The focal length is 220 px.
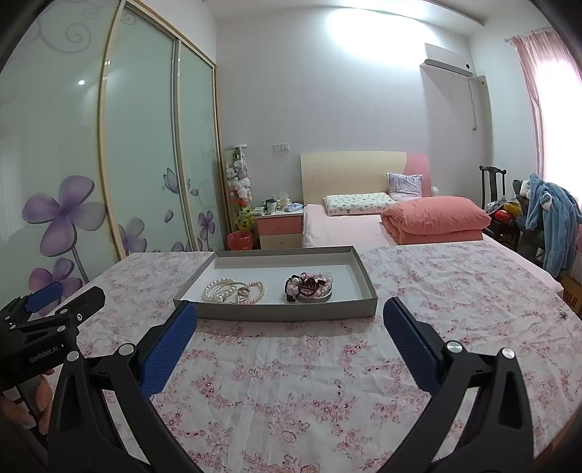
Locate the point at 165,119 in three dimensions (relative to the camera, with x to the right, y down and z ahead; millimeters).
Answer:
(-919, -860, 1299)

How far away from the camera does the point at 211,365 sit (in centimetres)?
23.8

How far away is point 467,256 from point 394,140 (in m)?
2.155

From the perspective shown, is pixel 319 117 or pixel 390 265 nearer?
pixel 390 265

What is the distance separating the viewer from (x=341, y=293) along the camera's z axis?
0.375 m

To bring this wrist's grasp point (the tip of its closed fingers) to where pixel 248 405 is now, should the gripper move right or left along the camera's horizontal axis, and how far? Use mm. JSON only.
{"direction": "left", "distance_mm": 45}

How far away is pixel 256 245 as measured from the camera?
92.15 inches

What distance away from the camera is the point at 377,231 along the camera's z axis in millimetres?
1512

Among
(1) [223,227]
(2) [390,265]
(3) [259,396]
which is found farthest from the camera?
(1) [223,227]

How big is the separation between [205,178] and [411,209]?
1774 millimetres

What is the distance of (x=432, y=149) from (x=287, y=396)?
2808 millimetres

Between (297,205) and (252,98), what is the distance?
1.305m

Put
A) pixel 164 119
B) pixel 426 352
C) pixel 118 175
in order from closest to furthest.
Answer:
pixel 426 352
pixel 118 175
pixel 164 119

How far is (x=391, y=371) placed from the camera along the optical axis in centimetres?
20.8

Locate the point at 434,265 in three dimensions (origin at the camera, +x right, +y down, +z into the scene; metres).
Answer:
(0.319, 0.065, 0.423)

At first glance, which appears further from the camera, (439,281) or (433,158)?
(433,158)

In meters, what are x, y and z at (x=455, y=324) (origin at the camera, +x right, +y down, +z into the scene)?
(0.247, 0.131, 0.250)

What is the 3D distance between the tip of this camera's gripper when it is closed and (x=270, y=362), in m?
0.169

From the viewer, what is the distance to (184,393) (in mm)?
192

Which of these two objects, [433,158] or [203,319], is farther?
[433,158]

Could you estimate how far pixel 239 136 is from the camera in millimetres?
2258

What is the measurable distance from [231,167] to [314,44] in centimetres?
174.5

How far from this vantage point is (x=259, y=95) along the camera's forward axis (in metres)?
2.095

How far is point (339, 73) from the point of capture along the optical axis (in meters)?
1.952

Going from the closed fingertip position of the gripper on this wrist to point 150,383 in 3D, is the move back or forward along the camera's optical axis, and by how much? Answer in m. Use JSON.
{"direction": "back", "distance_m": 0.073}

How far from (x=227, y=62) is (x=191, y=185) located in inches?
63.81

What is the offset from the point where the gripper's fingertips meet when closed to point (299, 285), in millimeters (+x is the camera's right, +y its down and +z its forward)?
(13, 47, 250)
